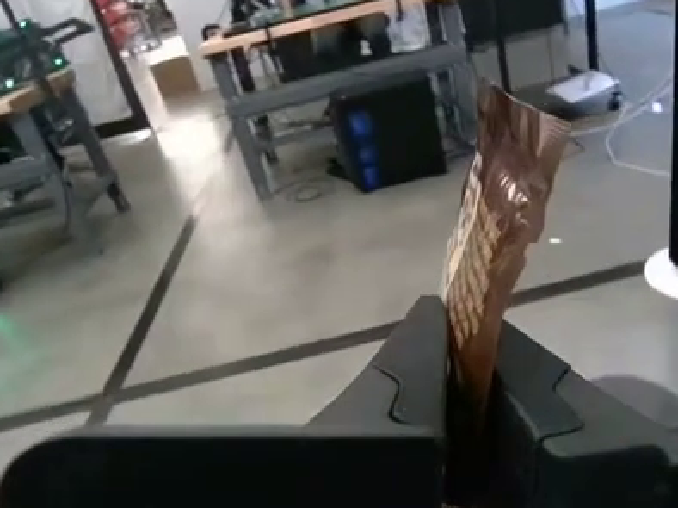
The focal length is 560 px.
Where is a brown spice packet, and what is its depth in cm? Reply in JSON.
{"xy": [522, 135], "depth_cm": 8.0}
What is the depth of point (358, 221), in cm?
249.4
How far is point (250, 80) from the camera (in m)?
2.830
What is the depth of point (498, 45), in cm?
324.9
